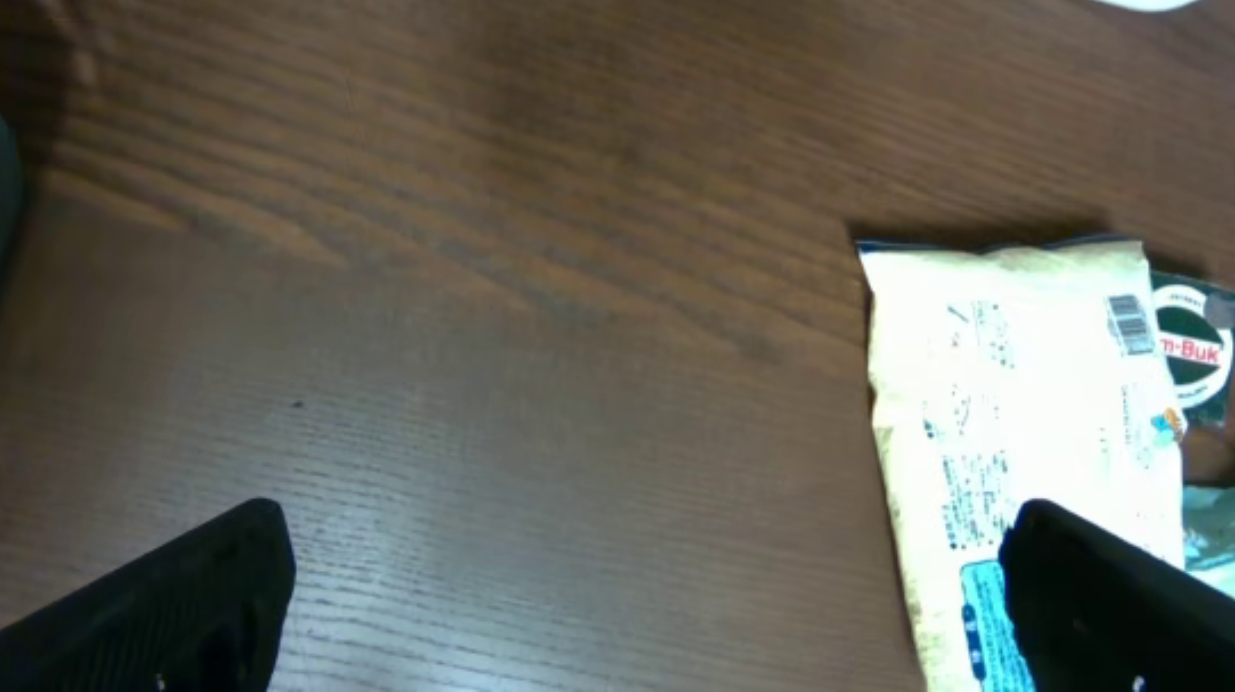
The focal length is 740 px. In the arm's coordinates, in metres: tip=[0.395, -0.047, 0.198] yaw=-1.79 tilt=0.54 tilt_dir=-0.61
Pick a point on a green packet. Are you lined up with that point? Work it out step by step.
Green packet: at (1199, 308)
Spot straight below the gripper: (523, 386)
Gap right in the image ≈ 0.300 m
Gap up in the image ≈ 0.035 m
Image right, in the arm's axes = (cos(yaw), sin(yaw)) = (cos(-1.79), sin(-1.79)) = (-0.217, -0.976)
Image up, in the arm's axes = (-sin(yaw), cos(yaw)) = (0.976, -0.217)
Move = gap right × image right + gap up × image up = 0.300 × (-0.217, -0.976) + 0.035 × (0.976, -0.217) = (-0.031, -0.300) m
Goal = tip + move = (0.395, -0.047) + (-0.031, -0.300) = (0.364, -0.347) m
Distance to move = √((-0.031)² + (-0.300)²) = 0.302 m
Lined up (within 0.02 m)? 0.302 ≥ 0.02, so no
